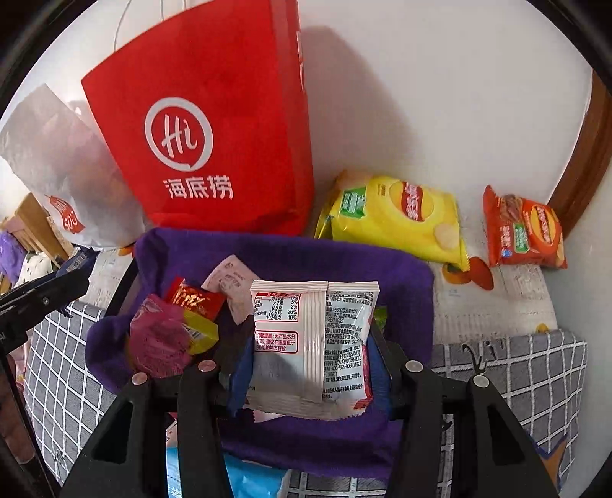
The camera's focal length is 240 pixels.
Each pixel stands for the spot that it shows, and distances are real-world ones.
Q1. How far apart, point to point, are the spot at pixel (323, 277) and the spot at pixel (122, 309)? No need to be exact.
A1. 251 millimeters

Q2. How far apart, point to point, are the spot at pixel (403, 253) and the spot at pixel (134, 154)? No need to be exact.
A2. 315 millimeters

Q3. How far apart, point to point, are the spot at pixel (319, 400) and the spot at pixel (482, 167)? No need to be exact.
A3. 361 millimeters

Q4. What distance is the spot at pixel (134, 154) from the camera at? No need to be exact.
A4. 191 millimeters

